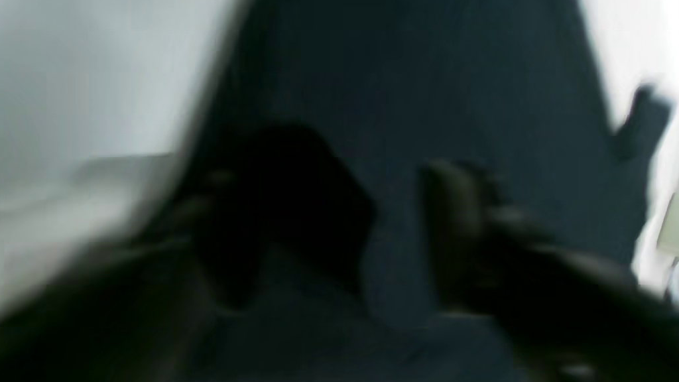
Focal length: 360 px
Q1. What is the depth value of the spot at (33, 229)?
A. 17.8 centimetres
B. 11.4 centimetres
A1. B. 11.4 centimetres

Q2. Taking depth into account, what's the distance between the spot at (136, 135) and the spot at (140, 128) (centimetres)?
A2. 0.3 centimetres

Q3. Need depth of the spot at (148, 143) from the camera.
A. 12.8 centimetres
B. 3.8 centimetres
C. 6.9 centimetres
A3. A. 12.8 centimetres

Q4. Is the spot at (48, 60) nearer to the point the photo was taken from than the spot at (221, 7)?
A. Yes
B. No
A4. A. Yes

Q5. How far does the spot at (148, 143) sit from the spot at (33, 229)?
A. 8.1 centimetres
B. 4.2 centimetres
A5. B. 4.2 centimetres

